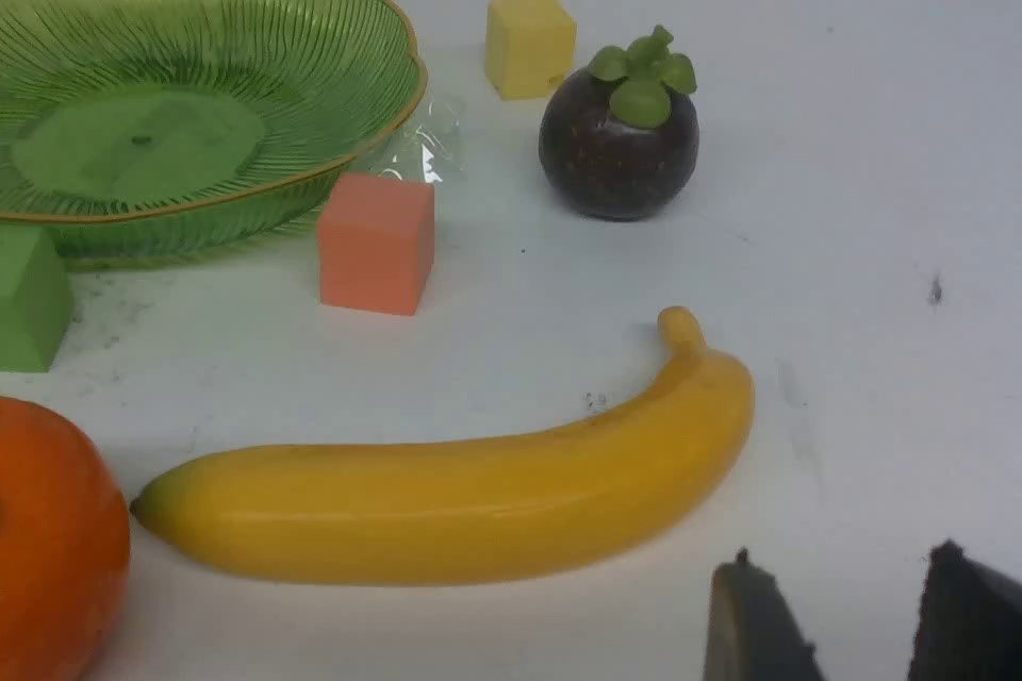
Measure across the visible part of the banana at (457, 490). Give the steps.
True span ≈ 16.8 cm
Edges: (212, 569), (755, 396)
Apparent span = √((755 - 212)² + (569 - 396)²) = 570 px
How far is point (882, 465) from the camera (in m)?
0.31
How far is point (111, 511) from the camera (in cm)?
23.3
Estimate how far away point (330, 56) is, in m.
0.47
